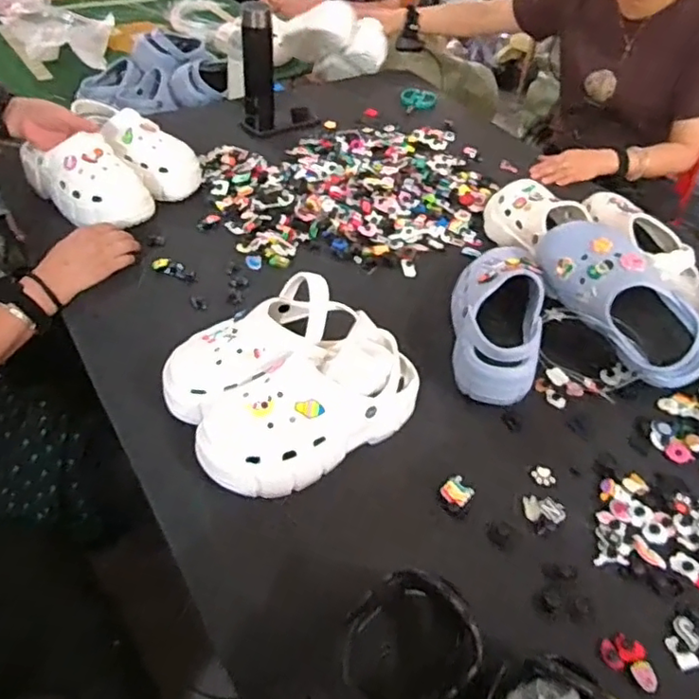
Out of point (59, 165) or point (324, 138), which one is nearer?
point (59, 165)

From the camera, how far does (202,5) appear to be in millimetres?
1931

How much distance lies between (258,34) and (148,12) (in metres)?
0.909

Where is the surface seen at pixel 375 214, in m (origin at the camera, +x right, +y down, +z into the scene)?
(0.045, -0.232, 1.007)

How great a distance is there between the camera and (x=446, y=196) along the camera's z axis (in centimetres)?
105.8

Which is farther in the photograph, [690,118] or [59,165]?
[690,118]

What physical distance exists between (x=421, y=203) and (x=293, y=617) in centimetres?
74.2

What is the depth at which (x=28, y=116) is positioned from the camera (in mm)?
908

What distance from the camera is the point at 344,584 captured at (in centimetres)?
55.8

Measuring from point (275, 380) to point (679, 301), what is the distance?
0.508 meters

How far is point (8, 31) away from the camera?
1.598 meters

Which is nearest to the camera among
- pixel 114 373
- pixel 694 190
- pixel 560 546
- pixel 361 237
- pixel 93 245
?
pixel 560 546

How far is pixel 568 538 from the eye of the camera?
0.611 metres

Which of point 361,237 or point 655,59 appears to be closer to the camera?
point 361,237

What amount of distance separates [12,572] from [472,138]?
115.8cm

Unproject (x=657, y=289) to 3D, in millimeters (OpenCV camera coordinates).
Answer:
(374, -73, 709)

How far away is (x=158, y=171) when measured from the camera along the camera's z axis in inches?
38.30

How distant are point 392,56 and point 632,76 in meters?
0.572

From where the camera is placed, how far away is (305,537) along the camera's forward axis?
599mm

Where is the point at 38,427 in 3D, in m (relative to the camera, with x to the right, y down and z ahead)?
(-0.457, 0.115, 0.858)

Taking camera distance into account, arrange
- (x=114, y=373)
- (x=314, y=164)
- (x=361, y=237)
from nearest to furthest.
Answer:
1. (x=114, y=373)
2. (x=361, y=237)
3. (x=314, y=164)

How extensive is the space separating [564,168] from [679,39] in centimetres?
31.7

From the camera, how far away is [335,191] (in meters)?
1.048
